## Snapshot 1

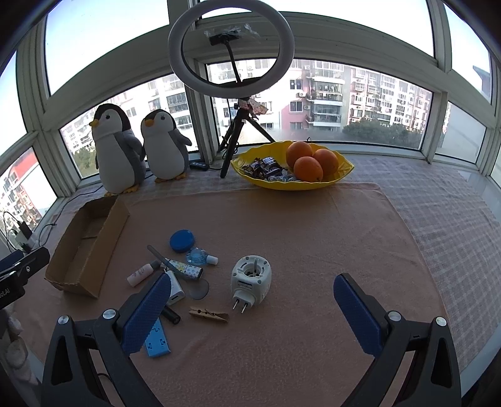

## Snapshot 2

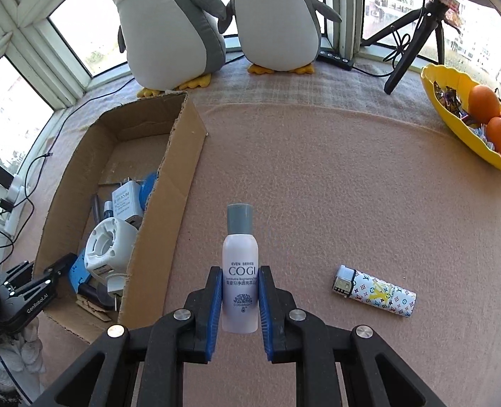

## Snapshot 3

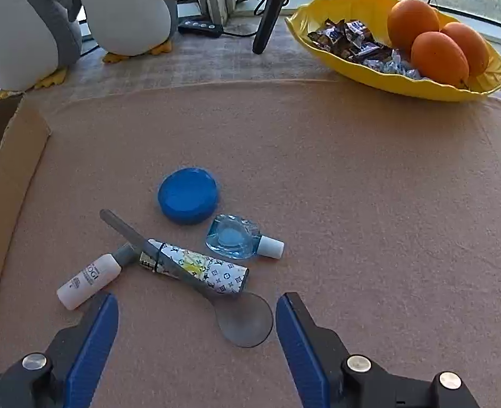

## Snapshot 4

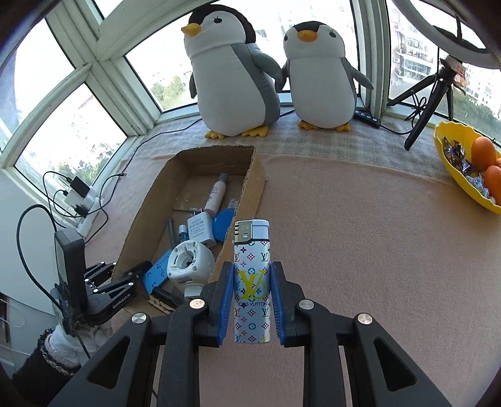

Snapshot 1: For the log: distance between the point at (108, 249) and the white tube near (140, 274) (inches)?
5.1
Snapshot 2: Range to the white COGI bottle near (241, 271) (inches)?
4.2
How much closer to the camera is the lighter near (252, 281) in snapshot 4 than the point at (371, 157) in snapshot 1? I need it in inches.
18.1
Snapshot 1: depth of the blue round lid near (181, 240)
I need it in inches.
14.2
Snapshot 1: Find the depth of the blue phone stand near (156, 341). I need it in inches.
8.9
